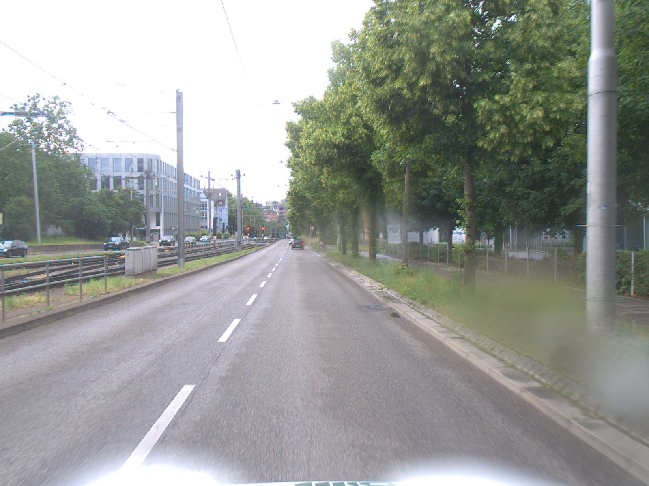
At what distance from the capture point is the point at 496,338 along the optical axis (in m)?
9.01

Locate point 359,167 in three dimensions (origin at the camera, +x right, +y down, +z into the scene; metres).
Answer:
(1.71, -3.52, 31.92)

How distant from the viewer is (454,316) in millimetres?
11339

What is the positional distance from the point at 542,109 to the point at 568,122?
0.74 meters

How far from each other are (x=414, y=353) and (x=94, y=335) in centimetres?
507

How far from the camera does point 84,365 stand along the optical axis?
7880 mm

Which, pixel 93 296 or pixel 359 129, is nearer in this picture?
pixel 93 296

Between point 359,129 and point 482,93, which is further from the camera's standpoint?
point 359,129

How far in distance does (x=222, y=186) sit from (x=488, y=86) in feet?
170

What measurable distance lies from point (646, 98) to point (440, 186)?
27287 mm

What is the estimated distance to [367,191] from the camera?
108 ft

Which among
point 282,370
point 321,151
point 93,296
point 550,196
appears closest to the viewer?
point 282,370

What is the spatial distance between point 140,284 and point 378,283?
7399 millimetres

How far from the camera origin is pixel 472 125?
14.2 meters

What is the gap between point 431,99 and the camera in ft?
43.1

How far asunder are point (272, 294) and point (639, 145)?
990 centimetres

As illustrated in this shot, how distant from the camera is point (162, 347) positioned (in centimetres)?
937

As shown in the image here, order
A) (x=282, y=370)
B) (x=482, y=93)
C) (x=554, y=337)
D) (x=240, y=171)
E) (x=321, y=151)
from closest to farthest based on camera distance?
(x=282, y=370), (x=554, y=337), (x=482, y=93), (x=321, y=151), (x=240, y=171)

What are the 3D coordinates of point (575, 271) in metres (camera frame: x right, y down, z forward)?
(8.05, 0.88, 21.20)

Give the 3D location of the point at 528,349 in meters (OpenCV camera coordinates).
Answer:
(2.51, 1.25, 8.13)

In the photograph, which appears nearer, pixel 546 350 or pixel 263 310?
pixel 546 350

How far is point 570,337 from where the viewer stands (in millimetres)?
8434

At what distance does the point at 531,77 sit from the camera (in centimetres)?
1324
